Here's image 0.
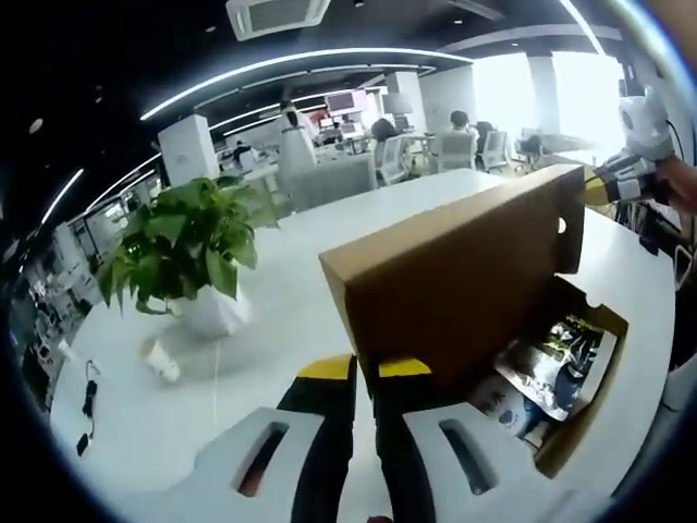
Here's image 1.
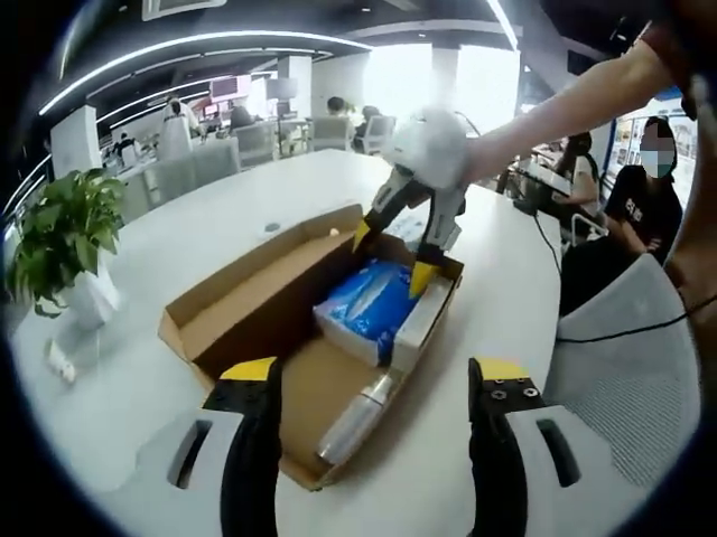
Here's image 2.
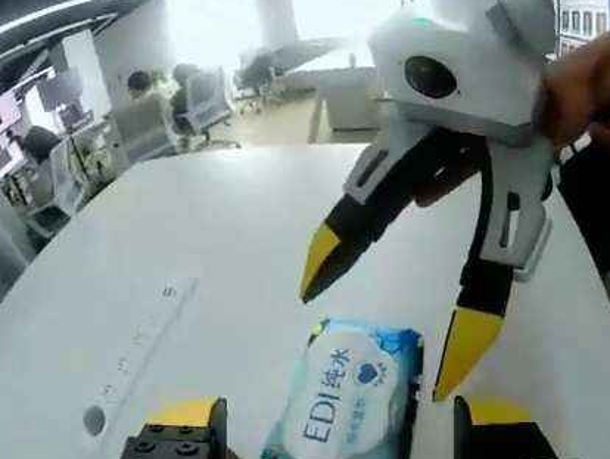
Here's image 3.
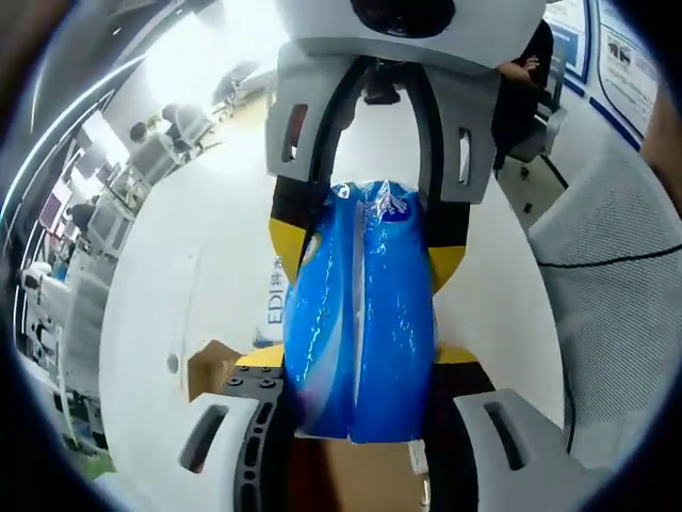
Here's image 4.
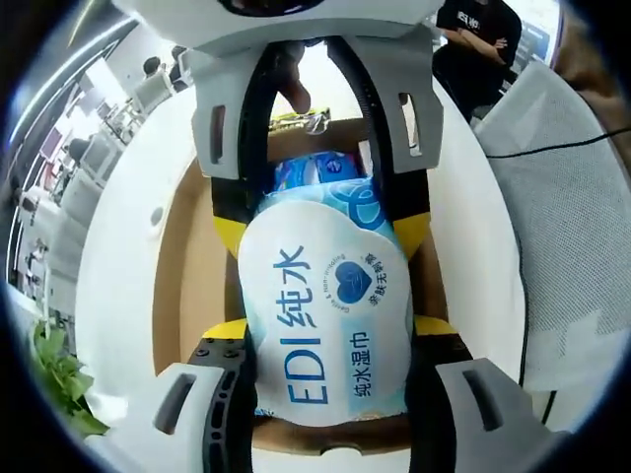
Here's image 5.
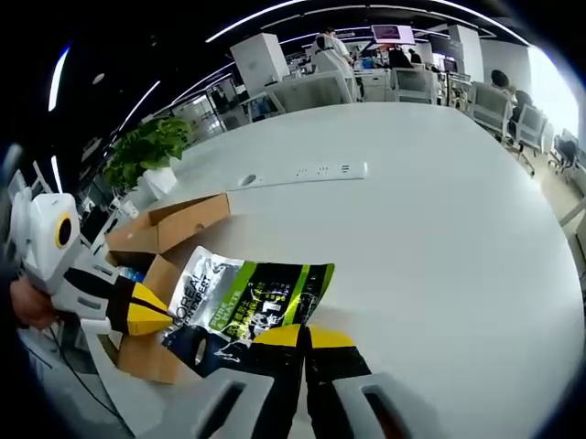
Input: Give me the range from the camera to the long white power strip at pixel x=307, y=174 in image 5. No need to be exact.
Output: The camera is 14 inches from the long white power strip at pixel x=307, y=174 in image 5.
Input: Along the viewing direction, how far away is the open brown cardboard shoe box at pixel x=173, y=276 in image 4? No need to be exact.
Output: It's about 9 inches away.
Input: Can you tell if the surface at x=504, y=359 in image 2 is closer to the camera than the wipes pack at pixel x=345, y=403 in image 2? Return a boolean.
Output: false
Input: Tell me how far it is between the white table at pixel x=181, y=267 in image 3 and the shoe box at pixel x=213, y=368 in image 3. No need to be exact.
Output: About 10 inches, straight-line.
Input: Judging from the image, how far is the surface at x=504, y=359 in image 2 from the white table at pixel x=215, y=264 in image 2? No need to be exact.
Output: Close to 15 inches.
